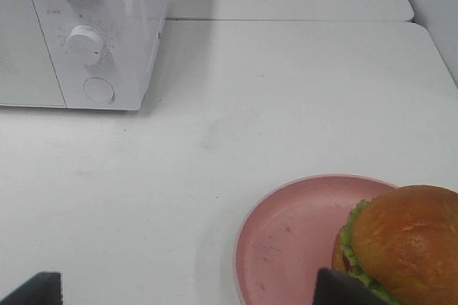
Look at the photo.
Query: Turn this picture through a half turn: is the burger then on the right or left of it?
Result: Left
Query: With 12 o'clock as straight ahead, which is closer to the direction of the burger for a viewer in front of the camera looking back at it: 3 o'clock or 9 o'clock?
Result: 9 o'clock
